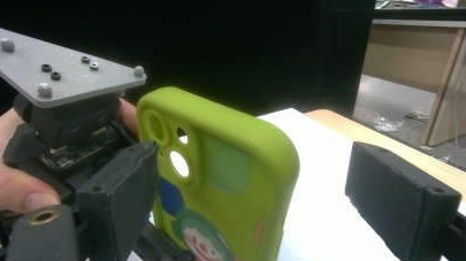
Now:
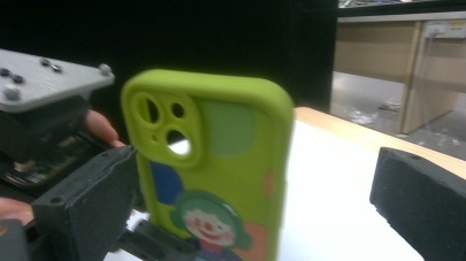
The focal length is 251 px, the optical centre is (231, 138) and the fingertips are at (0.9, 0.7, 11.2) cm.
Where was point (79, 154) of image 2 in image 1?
[107, 145]
